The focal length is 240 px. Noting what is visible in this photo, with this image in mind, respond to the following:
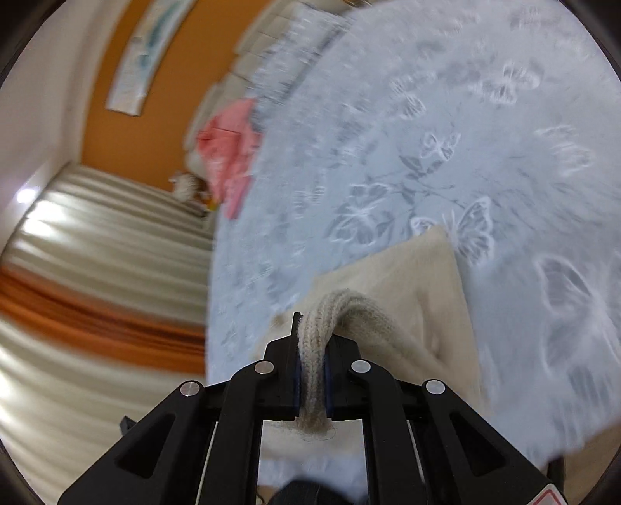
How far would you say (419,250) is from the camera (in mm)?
260

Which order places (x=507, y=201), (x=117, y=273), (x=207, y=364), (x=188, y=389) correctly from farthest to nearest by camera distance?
(x=117, y=273), (x=207, y=364), (x=507, y=201), (x=188, y=389)

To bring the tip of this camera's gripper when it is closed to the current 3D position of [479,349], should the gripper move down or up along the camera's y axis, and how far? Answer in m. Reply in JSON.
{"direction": "down", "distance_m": 0.052}

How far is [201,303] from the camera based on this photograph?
5.597 ft

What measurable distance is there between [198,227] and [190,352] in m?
1.278

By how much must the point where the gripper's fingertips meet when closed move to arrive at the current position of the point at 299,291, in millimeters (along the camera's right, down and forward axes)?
(-31, 26, 338)

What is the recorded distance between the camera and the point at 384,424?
50 mm

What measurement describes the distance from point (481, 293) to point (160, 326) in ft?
5.743

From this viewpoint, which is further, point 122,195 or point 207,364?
point 122,195

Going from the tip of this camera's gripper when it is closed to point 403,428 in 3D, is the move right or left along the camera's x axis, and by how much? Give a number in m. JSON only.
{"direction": "right", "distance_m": 0.022}

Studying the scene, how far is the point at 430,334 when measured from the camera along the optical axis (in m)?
0.213

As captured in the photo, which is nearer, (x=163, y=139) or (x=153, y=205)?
(x=163, y=139)

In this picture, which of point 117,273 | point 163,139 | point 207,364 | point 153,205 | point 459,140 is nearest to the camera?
point 459,140

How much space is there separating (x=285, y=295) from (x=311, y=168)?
0.330 meters

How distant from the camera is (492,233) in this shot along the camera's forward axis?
0.665ft

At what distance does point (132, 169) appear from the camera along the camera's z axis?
5.750 feet

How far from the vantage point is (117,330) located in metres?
1.086

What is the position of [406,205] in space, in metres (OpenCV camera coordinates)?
(0.129, -0.077, 0.313)

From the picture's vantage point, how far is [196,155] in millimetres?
1662

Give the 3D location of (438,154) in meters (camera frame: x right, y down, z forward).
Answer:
(0.178, -0.152, 0.284)

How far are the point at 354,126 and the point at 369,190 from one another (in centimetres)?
21.1

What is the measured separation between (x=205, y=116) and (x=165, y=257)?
1.196 m

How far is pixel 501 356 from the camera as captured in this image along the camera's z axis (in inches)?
6.31

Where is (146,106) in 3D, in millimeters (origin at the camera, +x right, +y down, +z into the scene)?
(-1465, -1336, 1353)

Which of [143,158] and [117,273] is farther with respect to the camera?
[143,158]

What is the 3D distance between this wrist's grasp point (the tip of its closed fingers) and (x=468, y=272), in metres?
0.188

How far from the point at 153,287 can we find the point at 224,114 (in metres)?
1.365
